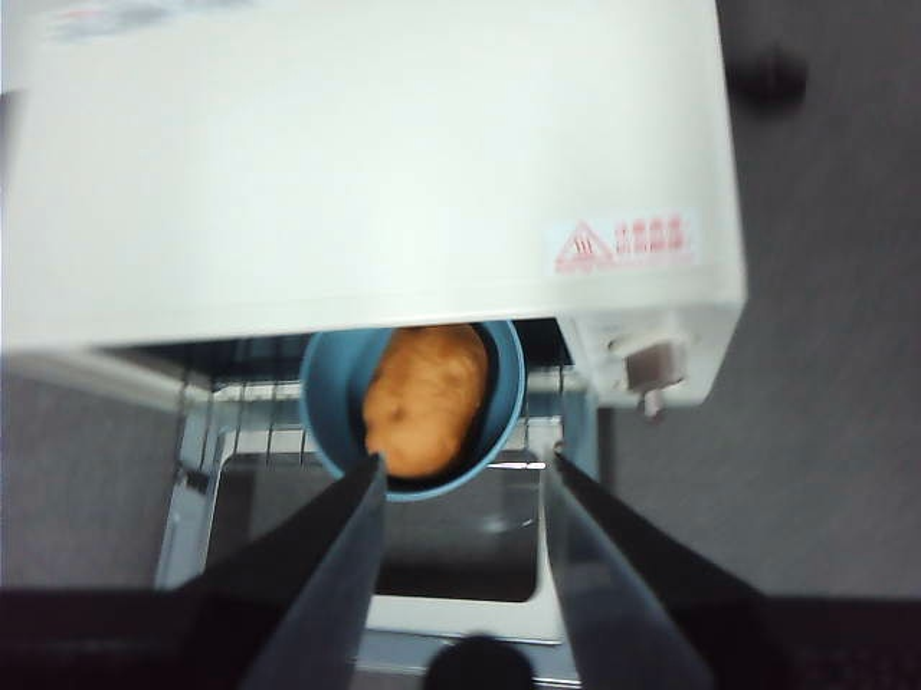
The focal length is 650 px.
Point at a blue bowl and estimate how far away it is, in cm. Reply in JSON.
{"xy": [340, 358], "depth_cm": 36.8}
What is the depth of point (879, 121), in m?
0.450
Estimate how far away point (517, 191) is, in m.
0.265
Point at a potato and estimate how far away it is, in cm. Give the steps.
Position in the image: (423, 398)
Edges: (375, 376), (472, 419)
Size in the image = sqrt((472 - 375)^2 + (419 - 376)^2) = 106 px
Real size ≈ 5.5 cm
Distance = focal length * real size / size in the image = 650 * 5.5 / 106 = 33.7 cm
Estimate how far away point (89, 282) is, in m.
0.307
